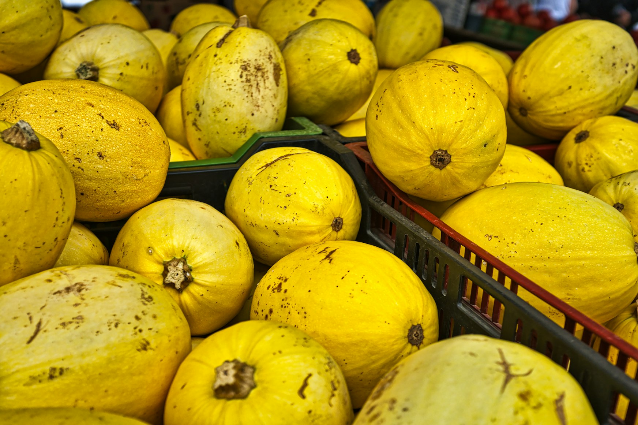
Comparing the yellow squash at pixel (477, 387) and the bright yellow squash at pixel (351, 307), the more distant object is the bright yellow squash.
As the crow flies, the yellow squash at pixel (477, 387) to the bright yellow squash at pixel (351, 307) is 191mm.
